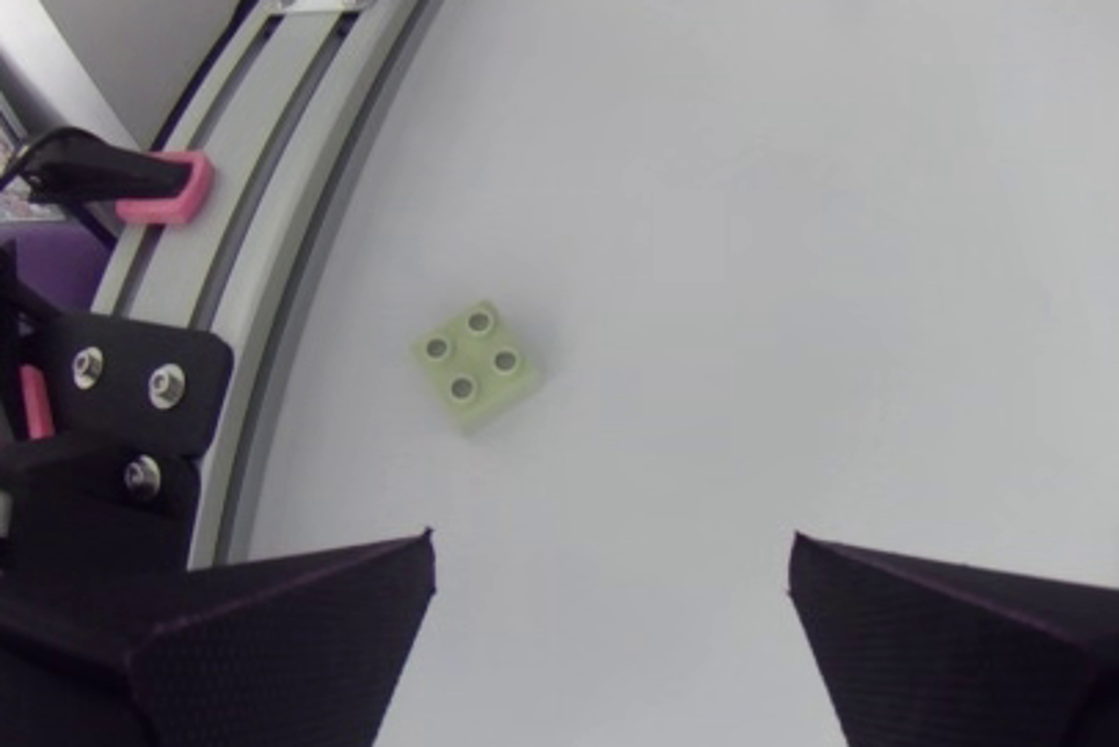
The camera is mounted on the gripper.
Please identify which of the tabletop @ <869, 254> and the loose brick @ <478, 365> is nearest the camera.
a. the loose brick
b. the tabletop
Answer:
a
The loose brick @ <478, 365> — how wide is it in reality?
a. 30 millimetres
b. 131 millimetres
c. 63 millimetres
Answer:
a
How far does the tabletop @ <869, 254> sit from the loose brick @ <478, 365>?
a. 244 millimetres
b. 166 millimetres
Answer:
b
